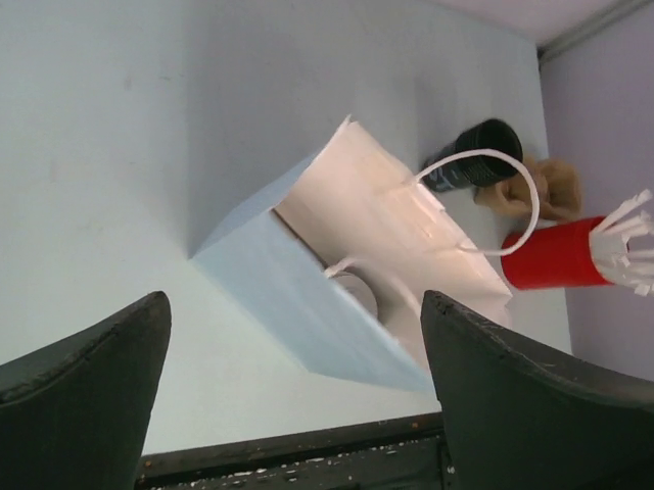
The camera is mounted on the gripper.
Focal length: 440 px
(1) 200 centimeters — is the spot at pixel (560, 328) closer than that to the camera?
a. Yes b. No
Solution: a. Yes
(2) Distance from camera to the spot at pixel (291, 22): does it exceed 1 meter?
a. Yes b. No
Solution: b. No
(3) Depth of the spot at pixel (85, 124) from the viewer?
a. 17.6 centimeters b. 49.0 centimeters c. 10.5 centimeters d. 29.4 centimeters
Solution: b. 49.0 centimeters
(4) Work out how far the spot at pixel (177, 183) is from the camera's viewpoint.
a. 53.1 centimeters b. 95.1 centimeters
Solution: a. 53.1 centimeters
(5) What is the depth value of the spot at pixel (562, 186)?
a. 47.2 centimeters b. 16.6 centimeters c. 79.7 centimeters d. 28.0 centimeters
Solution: c. 79.7 centimeters
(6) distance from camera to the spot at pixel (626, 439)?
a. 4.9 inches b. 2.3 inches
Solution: b. 2.3 inches
